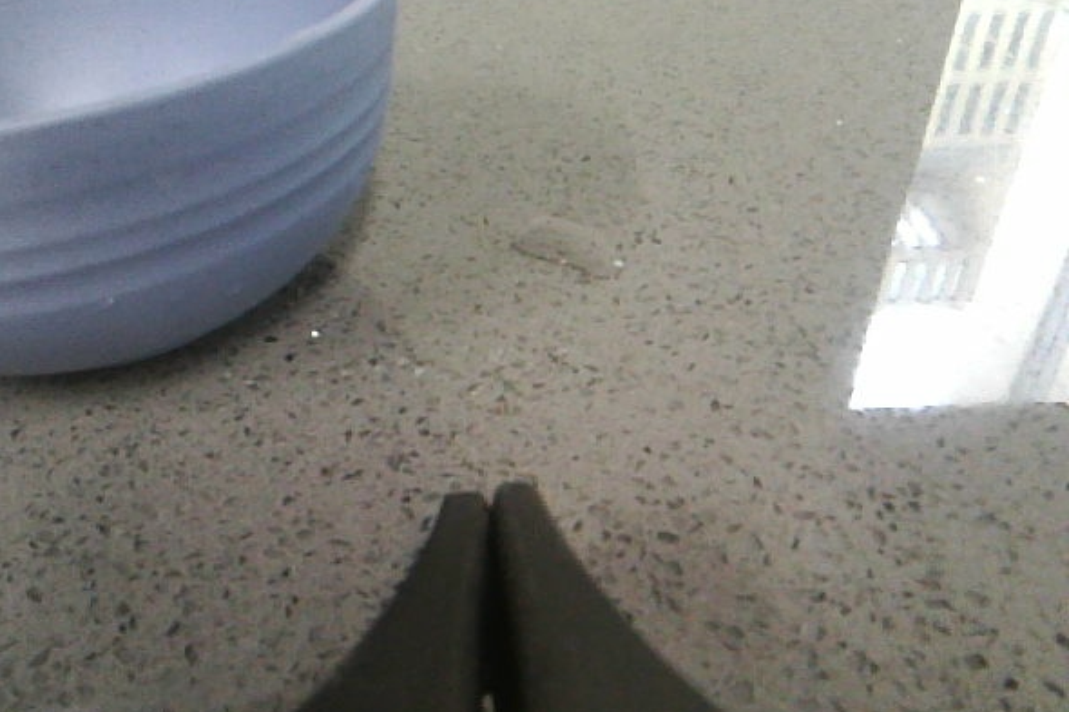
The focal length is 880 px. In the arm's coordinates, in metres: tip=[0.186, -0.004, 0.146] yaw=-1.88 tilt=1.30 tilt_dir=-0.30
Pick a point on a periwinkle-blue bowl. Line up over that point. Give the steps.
Periwinkle-blue bowl: at (125, 133)
Where the gripper would land: (514, 683)
Offset right in the image ≈ -0.051 m
Offset up in the image ≈ 0.046 m
Image right, in the arm's axes = (cos(yaw), sin(yaw)) = (cos(-1.88), sin(-1.88)) = (-0.304, -0.953)
Image up, in the arm's axes = (-sin(yaw), cos(yaw)) = (0.953, -0.304)
Move = offset right × image right + offset up × image up = -0.051 × (-0.304, -0.953) + 0.046 × (0.953, -0.304) = (0.059, 0.035) m
Goal = tip + move = (0.186, -0.004) + (0.059, 0.035) = (0.245, 0.031) m
Length of the move = √(0.059² + 0.035²) = 0.069 m
Lined up to begin with (within 0.02 m)? 0.069 ≥ 0.02, so no
